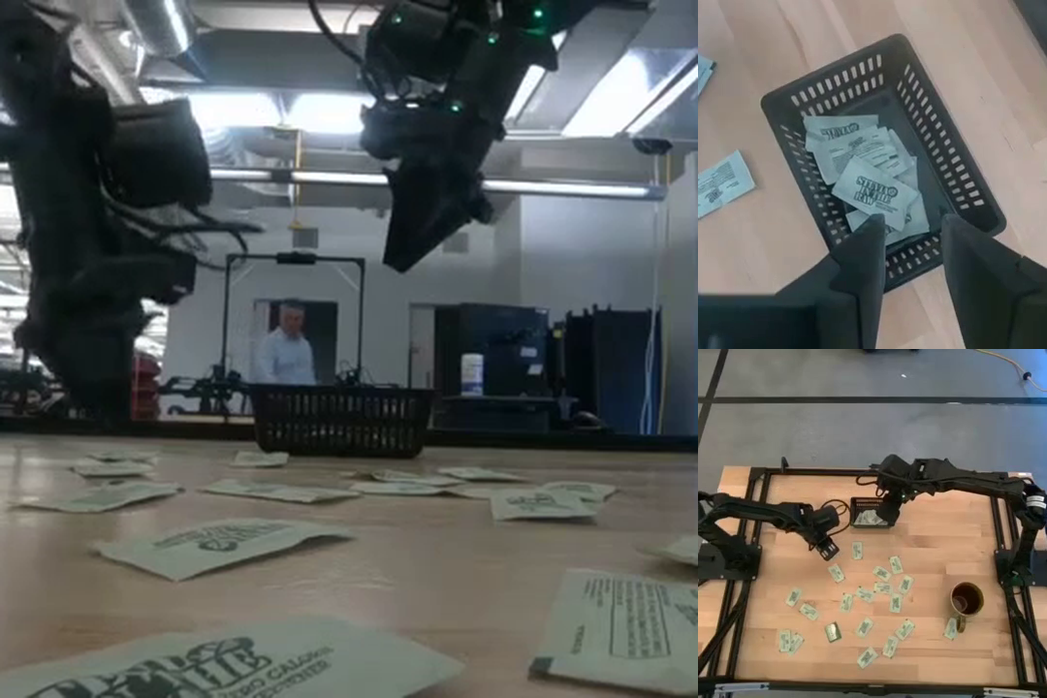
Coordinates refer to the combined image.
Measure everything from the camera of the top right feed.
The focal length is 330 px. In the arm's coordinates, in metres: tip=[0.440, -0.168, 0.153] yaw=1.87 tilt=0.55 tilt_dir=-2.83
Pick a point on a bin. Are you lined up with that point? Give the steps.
Bin: pixel (979, 196)
Going straight down, the gripper lands at: (891, 240)
Offset right in the image: about 0.059 m
Offset up in the image: about 0.031 m
Image right, in the arm's axes = (cos(yaw), sin(yaw)) = (cos(1.87), sin(1.87)) = (-0.295, 0.956)
Image up, in the arm's axes = (-sin(yaw), cos(yaw)) = (-0.956, -0.295)
Move = offset right * image right + offset up * image up = 0.059 * (-0.295, 0.956) + 0.031 * (-0.956, -0.295) = (-0.047, 0.047) m
Target = tip + move = (0.440, -0.168) + (-0.047, 0.047) = (0.393, -0.121) m
Distance to move = sqrt((-0.047)^2 + 0.047^2) = 0.066 m
Lined up (within 0.02 m)? 0.066 >= 0.02, so no
